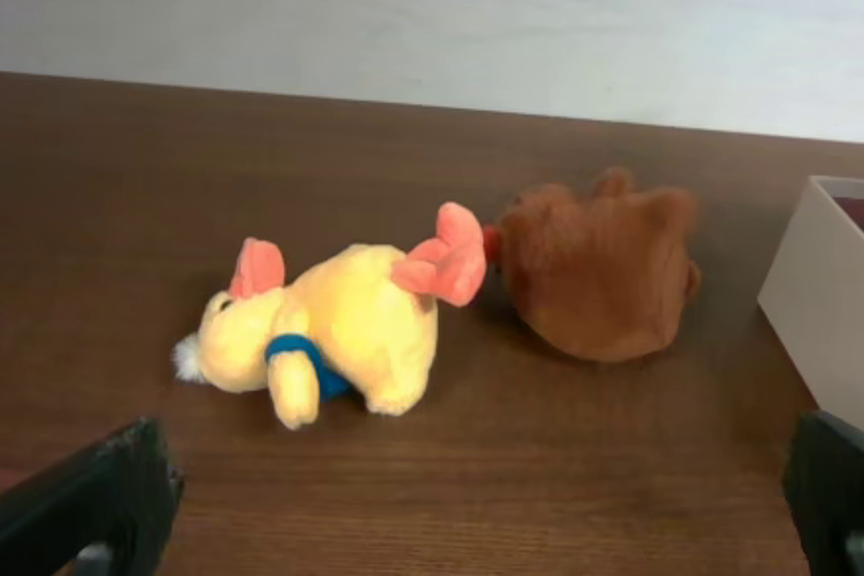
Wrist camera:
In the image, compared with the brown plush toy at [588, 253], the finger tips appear lower.
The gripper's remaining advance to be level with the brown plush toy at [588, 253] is 9in.
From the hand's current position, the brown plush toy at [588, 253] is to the right.
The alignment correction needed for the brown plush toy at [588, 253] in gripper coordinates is 2in right and 3in down.
